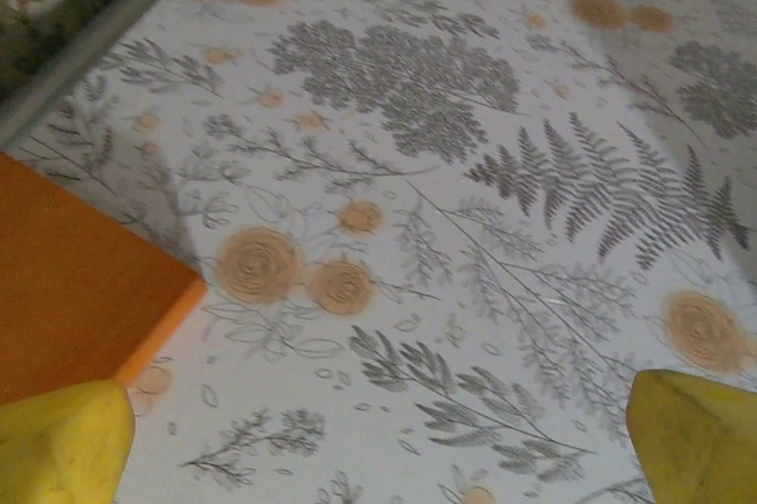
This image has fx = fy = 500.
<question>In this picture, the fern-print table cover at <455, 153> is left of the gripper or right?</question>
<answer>Right</answer>
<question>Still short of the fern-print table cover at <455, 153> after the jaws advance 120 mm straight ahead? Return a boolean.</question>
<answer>True</answer>
